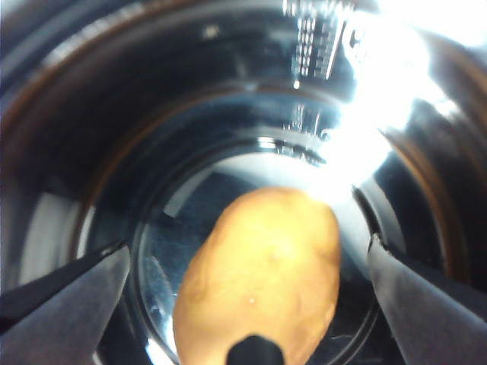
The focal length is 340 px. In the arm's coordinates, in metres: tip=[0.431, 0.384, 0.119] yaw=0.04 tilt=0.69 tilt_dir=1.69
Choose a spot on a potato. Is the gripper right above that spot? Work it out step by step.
Potato: at (262, 277)
Spot straight below the gripper: (249, 247)
Gap right in the picture ≈ 0.006 m
Gap up in the picture ≈ -0.011 m
Picture right, in the arm's axes = (cos(yaw), sin(yaw)) = (cos(0.04), sin(0.04)) = (0.999, 0.040)
Picture up, in the arm's axes = (-sin(yaw), cos(yaw)) = (-0.040, 0.999)
Move = gap right · picture right + gap up · picture up = 0.006 · (0.999, 0.040) + (-0.011) · (-0.040, 0.999) = (0.006, -0.011) m
New position = tip + move = (0.431, 0.384) + (0.006, -0.011) = (0.437, 0.373) m
Distance to move = √(0.006² + (-0.011)²) = 0.013 m
Lined up (within 0.02 m)? 0.013 < 0.02, so yes
